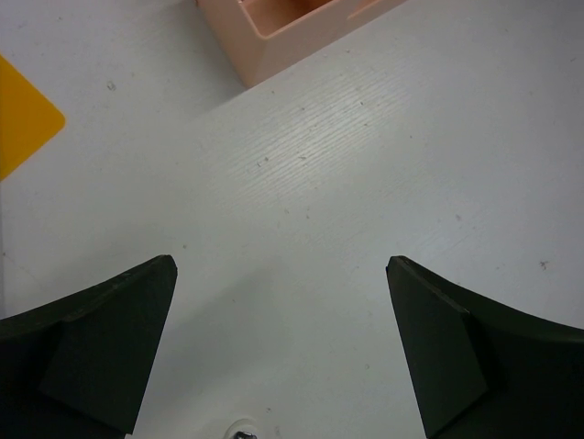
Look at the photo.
Between the spot at pixel <53, 120> and the spot at pixel <456, 196>, the object deeper in the scene is the spot at pixel <456, 196>.
From the lens, the spot at pixel <257, 284> is about 11.5 in away.
From where the picture was taken, the spot at pixel <156, 323> is about 5.1 in away.
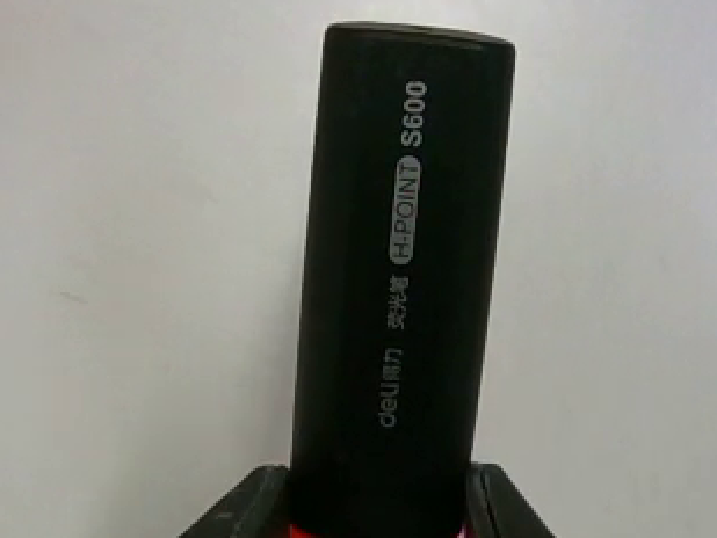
Between the spot at pixel <388, 462> and the spot at pixel <641, 497>, the object deeper in the scene is the spot at pixel <641, 497>.
From the lens, the spot at pixel <595, 527> is about 8.5 in away.
From where the picture was taken, the spot at pixel <47, 365> is about 8.4 in away.
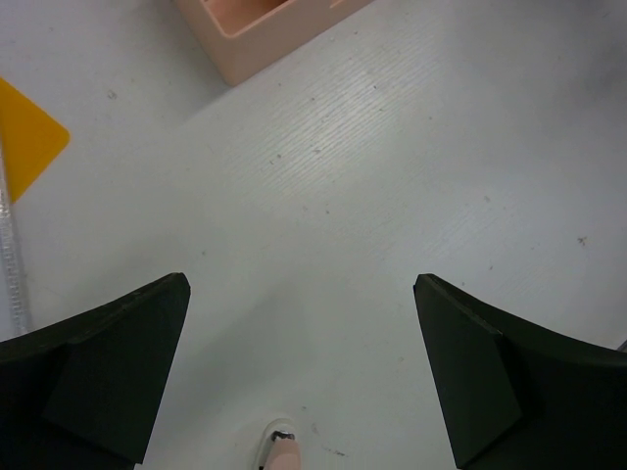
Between the spot at pixel <224, 253> and the spot at pixel <591, 248>, the object deeper in the scene is the spot at pixel <591, 248>.
From the lens, the spot at pixel <61, 68> is about 10.4 in away.
From where the picture was taken, the spot at pixel <478, 218> is about 13.2 in away.
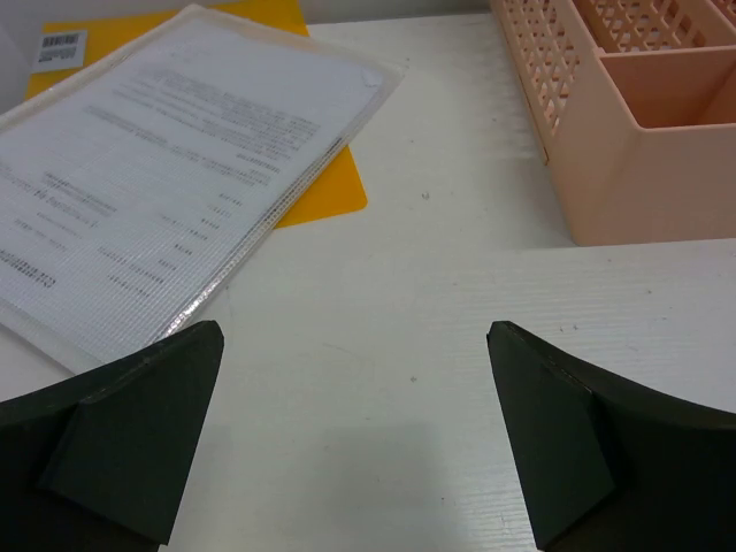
Between the spot at pixel <342, 143> and the spot at pixel <628, 258>, the object deeper in the scene is the spot at pixel <342, 143>.
From the lens, the spot at pixel <658, 70> is about 9.6 in away.
From where the picture was taken, the spot at pixel <234, 291> is about 10.5 in away.
